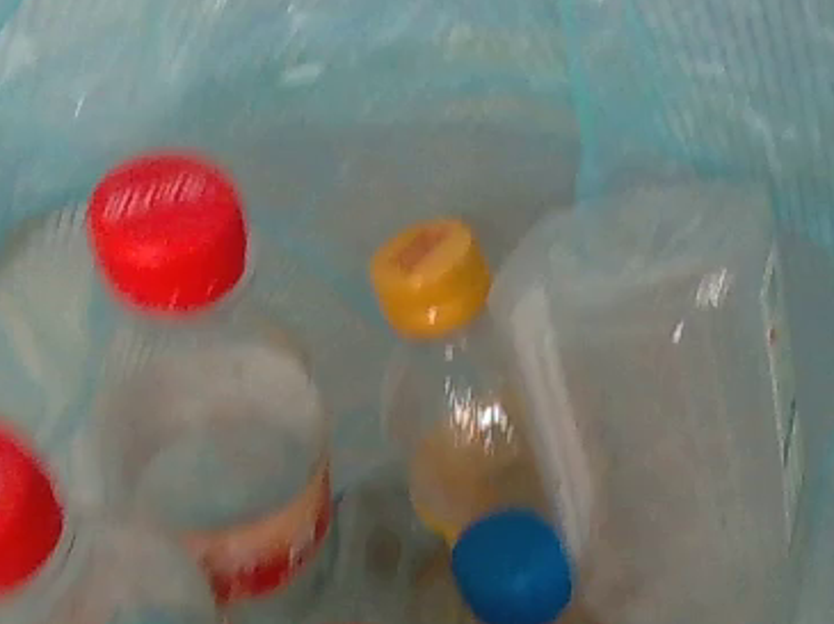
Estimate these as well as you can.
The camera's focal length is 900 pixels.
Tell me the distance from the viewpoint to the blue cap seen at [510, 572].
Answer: 22.6 cm
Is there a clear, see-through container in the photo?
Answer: Yes, there is a clear, see-through container.
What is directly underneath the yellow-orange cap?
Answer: A clear bottle
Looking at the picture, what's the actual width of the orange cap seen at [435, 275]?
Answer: 2.9 cm
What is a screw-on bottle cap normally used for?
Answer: It is used to seal a bottle so its contents don't spill.
